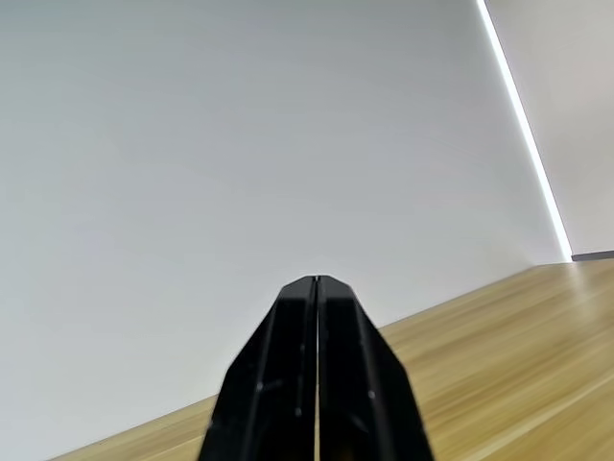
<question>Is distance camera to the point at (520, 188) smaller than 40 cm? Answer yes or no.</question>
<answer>no</answer>
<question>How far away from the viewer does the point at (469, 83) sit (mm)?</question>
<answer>Around 822 mm.</answer>
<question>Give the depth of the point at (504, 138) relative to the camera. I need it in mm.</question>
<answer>About 831 mm.</answer>
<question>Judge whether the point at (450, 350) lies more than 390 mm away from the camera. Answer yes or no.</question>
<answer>yes</answer>
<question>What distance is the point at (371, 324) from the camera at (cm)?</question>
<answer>It's 7.0 cm away.</answer>
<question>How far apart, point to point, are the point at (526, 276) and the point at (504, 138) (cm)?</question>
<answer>39.2 cm</answer>
